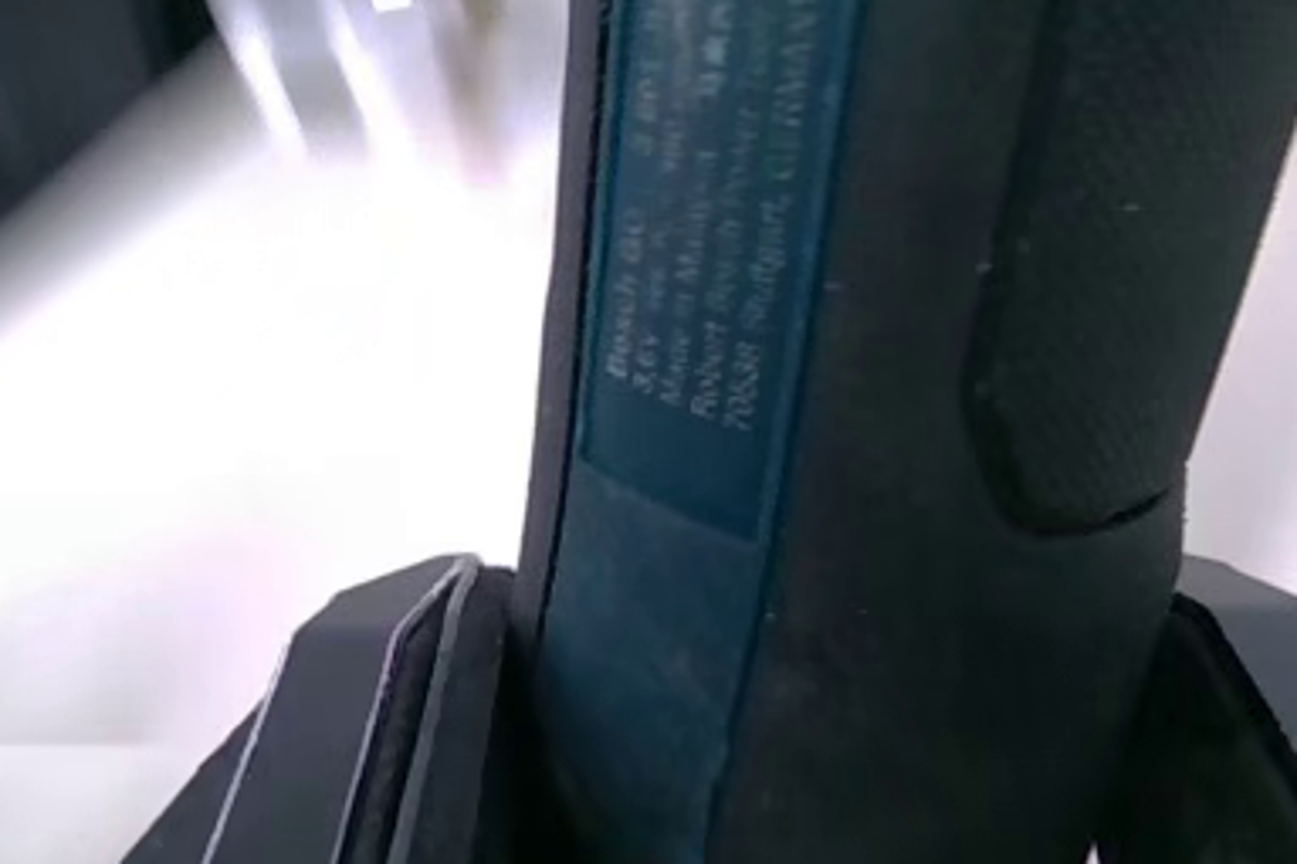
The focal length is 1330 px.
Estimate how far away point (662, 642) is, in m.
0.07
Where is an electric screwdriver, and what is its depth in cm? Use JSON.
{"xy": [946, 35], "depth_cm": 5.4}
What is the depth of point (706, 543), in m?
0.06
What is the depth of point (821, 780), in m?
0.07
